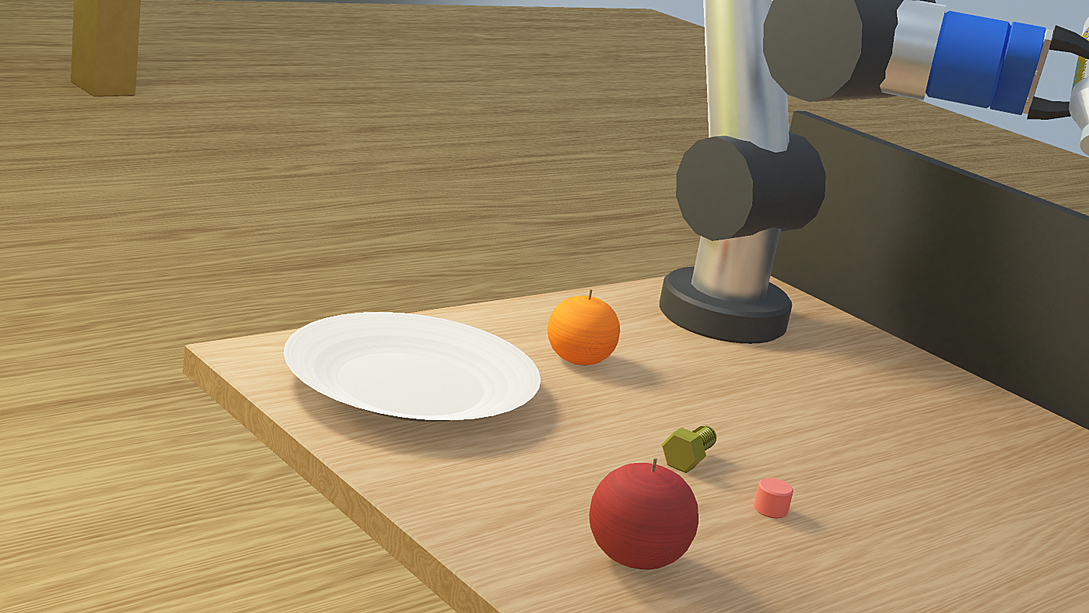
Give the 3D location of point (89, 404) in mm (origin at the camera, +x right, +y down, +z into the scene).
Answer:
(-778, 168, 2518)

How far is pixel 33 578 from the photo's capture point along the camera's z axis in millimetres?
2018

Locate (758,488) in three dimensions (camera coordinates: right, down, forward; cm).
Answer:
(17.0, 14.5, 116.7)

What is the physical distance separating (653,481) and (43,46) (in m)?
4.245

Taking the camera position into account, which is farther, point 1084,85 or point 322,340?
point 322,340

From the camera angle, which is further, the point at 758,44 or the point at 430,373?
the point at 758,44

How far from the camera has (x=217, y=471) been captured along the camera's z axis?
7.782 feet

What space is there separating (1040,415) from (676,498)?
23.03 inches

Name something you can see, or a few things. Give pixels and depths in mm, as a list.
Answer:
- bolt [688,447]: 1206 mm
- cylinder [773,498]: 1158 mm

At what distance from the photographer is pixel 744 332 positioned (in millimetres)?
1504

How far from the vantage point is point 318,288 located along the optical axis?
3.183 metres

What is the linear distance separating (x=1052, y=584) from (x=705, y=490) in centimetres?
27.5

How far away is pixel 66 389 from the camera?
2558mm

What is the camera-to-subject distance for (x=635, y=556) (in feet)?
3.376

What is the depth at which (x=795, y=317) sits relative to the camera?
1.611m

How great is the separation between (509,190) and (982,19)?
2918mm

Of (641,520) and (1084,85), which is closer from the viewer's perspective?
(641,520)

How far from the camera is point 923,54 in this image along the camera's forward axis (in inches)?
47.67
